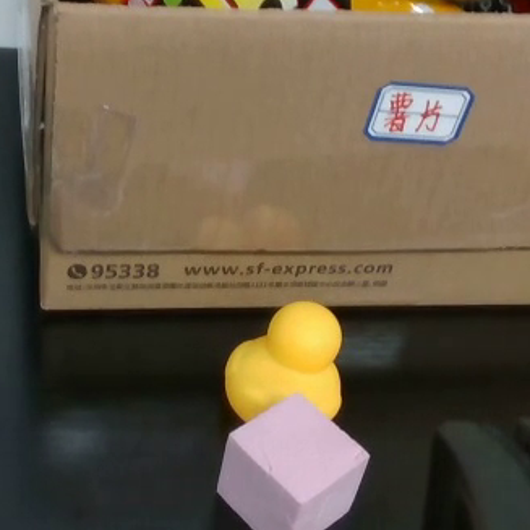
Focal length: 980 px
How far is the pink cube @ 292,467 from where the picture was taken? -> about 35cm
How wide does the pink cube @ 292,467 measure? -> about 5cm
